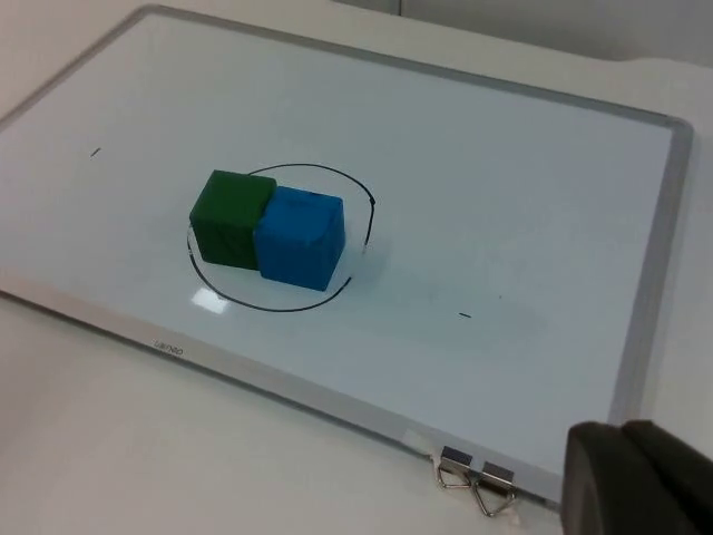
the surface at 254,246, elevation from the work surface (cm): 3.7
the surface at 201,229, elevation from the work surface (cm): 4.5
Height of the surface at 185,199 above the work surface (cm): 0.0
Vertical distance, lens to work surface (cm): 38.1
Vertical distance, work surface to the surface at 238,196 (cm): 5.4
